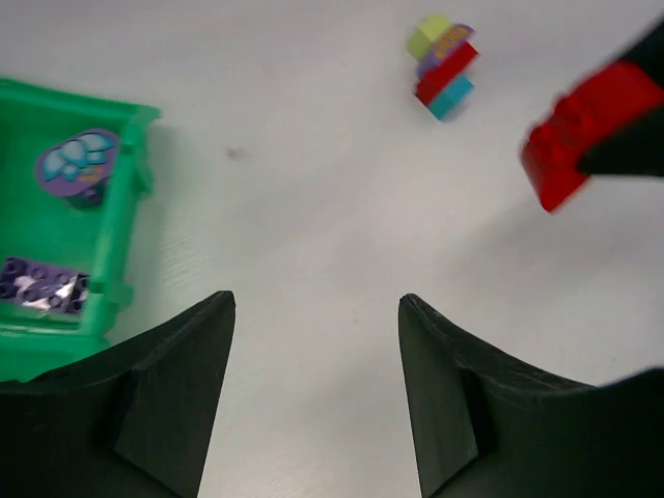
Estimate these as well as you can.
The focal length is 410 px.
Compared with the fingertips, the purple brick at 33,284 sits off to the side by 20 cm left.
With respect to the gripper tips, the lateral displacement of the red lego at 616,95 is 12 cm right.
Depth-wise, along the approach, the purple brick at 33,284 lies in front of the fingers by 8 cm.
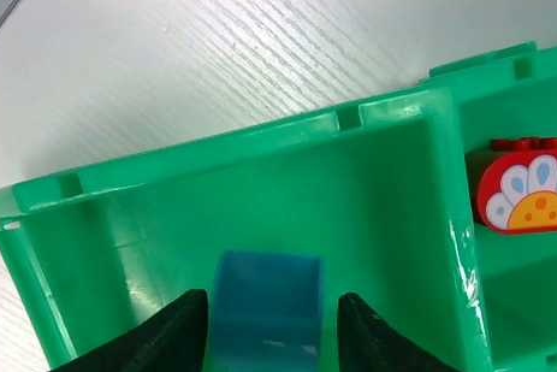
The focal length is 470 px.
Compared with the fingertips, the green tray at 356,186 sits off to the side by 4 cm right.
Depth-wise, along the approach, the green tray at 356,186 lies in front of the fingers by 9 cm.
